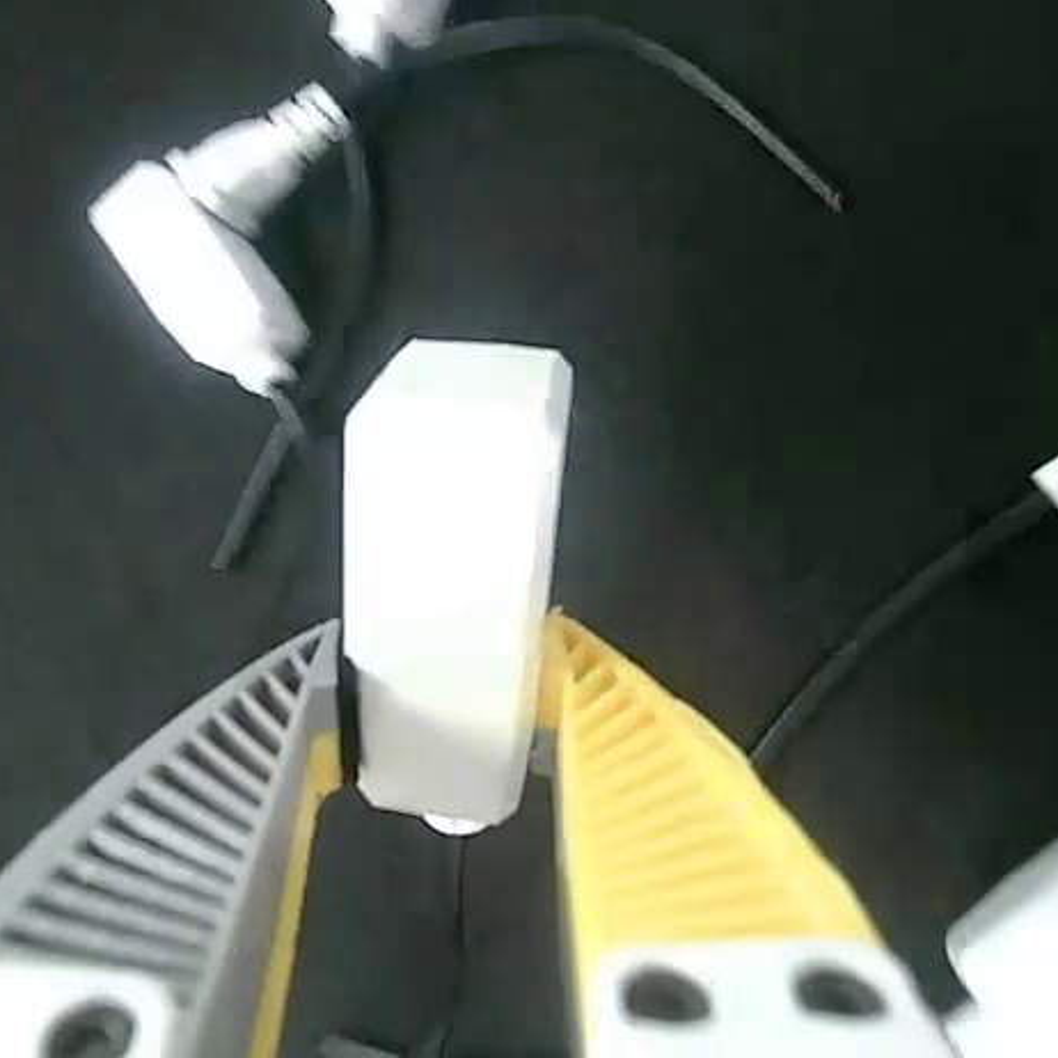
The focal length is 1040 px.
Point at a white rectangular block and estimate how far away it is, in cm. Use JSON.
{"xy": [456, 433], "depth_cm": 10.7}
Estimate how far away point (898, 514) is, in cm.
19.2
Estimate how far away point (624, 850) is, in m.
0.093
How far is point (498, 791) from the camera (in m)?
0.125
